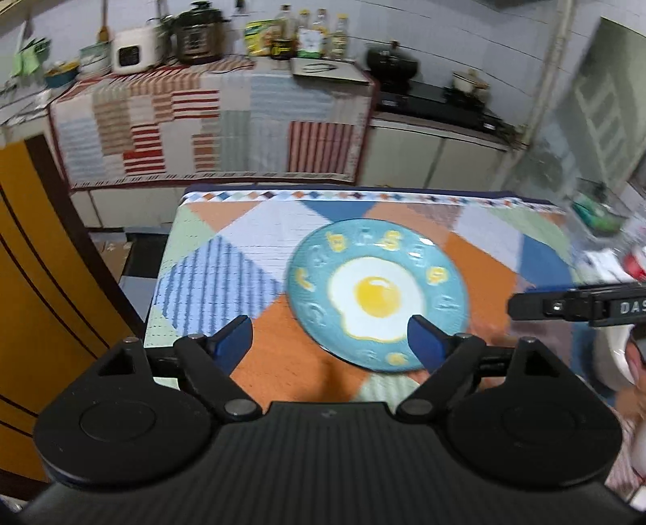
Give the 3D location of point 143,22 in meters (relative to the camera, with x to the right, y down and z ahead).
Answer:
(-0.857, -1.060, 0.908)

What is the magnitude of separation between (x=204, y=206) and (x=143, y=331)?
10.87 inches

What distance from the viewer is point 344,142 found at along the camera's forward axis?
1.154 m

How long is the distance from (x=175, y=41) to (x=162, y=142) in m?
0.503

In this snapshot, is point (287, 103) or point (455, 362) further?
point (287, 103)

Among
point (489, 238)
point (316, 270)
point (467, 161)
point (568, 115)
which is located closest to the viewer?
point (316, 270)

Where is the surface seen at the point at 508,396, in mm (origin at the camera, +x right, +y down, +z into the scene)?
(42, 34, 54)

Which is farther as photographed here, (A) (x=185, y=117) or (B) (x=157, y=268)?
(B) (x=157, y=268)

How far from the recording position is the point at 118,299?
40.3 centimetres

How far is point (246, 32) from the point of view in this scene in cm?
108.6

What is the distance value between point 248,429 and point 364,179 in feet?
4.303

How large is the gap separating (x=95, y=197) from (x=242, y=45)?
0.989 metres

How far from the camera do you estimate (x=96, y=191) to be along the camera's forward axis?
41.90 inches

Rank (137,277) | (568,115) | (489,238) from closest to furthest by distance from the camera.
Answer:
(489,238)
(568,115)
(137,277)

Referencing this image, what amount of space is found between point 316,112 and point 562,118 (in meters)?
0.955

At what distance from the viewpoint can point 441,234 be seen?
428 millimetres

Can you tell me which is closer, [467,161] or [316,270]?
[316,270]

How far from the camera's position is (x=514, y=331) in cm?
31.8

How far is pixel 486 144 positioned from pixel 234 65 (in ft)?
3.831

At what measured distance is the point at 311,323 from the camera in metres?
0.276

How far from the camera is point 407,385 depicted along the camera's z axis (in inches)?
10.34

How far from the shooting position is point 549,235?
47.4cm

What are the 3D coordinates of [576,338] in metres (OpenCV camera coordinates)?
(0.365, 0.131, 0.313)
